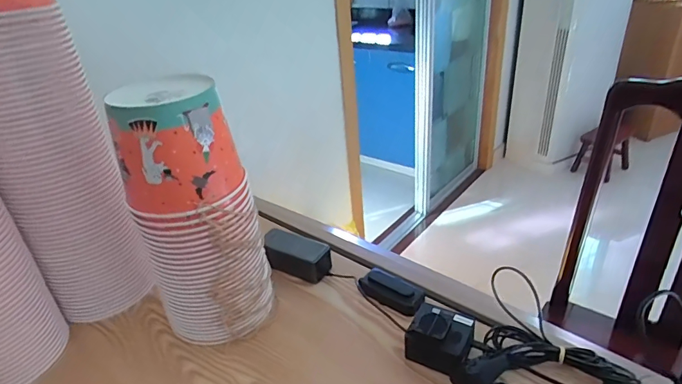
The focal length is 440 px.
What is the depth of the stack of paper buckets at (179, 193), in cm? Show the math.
Endpoints: (157, 78), (229, 341)
Real size ≈ 37.4 cm
Apparent size = √((229 − 157)² + (341 − 78)²) = 273 px
Distance from the camera = focal length × real size / apparent size = 440 × 37.4 / 273 = 60.3 cm
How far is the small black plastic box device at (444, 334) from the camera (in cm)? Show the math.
Endpoints: (408, 326), (470, 351)
Real size ≈ 9.0 cm
Apparent size = √((470 − 408)² + (351 − 326)²) = 67 px
Distance from the camera = focal length × real size / apparent size = 440 × 9.0 / 67 = 59.1 cm
